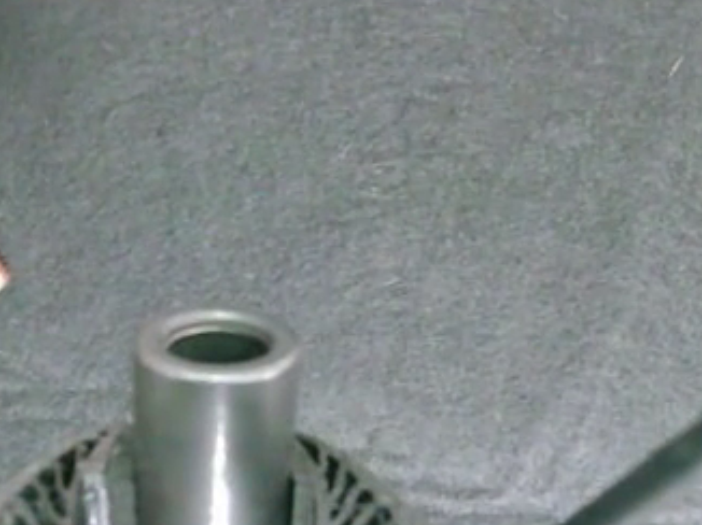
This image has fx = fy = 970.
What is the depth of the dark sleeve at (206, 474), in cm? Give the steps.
Real size ≈ 1.8 cm
Edges: (136, 470), (288, 479)
Apparent size = √((288 - 136)² + (479 - 470)²) = 152 px
Distance from the camera = focal length × real size / apparent size = 970 × 1.8 / 152 = 11.5 cm
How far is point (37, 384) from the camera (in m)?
0.23
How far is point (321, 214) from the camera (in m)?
0.23
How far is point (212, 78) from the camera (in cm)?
22.7
